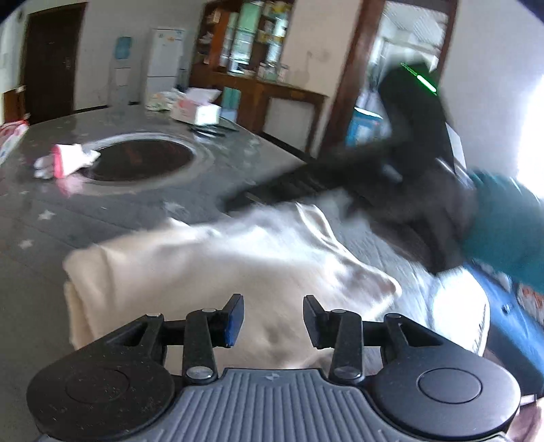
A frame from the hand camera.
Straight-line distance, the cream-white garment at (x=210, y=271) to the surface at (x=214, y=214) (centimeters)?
12.8 centimeters
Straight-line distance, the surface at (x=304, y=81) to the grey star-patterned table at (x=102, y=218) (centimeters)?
244.2 centimeters
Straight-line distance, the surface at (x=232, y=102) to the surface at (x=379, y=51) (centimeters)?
258.7 centimeters
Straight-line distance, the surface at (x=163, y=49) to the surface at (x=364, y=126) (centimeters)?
309.6 centimeters
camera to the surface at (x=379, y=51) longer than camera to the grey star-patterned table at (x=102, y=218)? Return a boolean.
true
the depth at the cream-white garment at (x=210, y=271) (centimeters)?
19.6 centimeters
